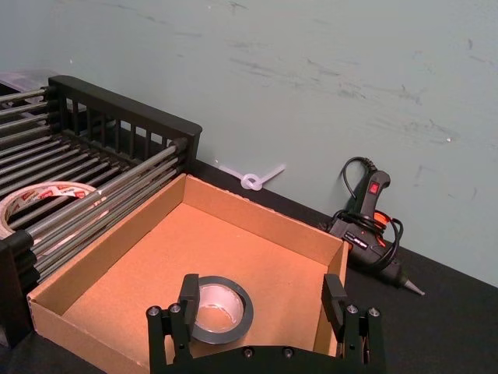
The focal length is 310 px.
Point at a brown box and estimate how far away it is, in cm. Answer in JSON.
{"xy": [194, 227], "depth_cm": 34.1}
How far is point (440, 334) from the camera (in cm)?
29.5
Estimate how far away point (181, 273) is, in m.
0.284
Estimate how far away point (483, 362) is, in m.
0.279
